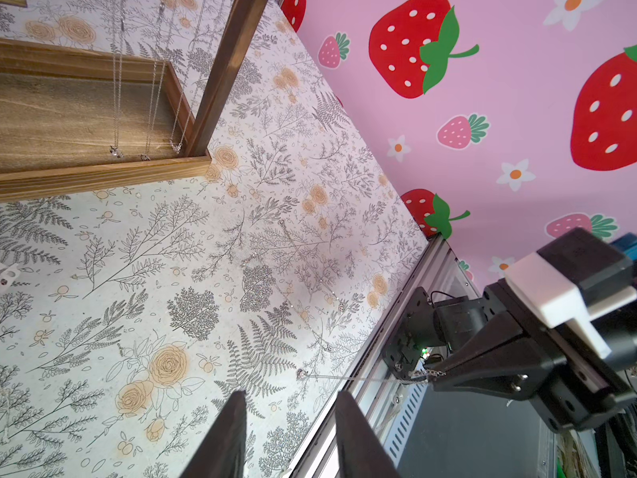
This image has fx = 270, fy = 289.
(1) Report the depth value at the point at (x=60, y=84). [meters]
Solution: 0.304 m.
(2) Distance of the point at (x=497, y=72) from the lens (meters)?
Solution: 0.532 m.
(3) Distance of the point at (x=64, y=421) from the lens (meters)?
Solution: 0.215 m.
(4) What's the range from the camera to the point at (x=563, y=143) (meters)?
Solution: 0.525 m.
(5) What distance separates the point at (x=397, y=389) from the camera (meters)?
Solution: 0.455 m.
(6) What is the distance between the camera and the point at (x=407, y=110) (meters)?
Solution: 0.644 m.
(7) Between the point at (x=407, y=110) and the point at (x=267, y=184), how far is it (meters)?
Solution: 0.405 m.
